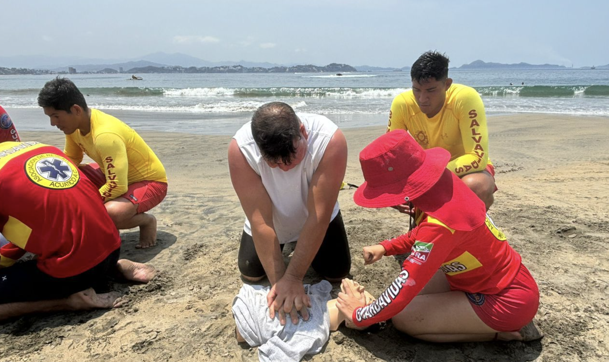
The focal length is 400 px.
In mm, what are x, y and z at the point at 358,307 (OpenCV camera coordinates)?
(302, 706, 2225)

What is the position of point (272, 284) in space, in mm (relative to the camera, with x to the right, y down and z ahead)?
(-191, 622, 2395)

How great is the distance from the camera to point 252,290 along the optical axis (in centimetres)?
243

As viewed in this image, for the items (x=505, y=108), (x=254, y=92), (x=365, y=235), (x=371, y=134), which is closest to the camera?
(x=365, y=235)

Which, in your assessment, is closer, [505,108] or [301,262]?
[301,262]

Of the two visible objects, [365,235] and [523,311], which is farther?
[365,235]

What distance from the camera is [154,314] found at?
2.57m

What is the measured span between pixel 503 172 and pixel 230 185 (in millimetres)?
3891

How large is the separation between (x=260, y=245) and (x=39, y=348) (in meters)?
1.37

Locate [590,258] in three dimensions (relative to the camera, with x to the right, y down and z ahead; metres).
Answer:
(2.19, 0.59, 3.05)

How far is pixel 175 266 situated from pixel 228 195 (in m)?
1.86

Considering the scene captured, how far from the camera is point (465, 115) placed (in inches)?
125

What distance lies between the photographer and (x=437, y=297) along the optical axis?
2.21 m

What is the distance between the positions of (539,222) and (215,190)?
147 inches

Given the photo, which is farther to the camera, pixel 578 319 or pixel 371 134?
pixel 371 134

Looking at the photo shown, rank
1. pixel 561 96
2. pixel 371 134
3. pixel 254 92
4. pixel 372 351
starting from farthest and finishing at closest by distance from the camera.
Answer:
pixel 254 92 → pixel 561 96 → pixel 371 134 → pixel 372 351

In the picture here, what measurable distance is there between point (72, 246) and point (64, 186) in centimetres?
37

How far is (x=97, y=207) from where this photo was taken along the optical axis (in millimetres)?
2576

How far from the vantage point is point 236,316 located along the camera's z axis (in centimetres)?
227

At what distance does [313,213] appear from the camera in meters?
2.39

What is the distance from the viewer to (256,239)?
243 cm

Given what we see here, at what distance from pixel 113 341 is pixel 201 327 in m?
0.49

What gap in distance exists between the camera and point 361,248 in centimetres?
338
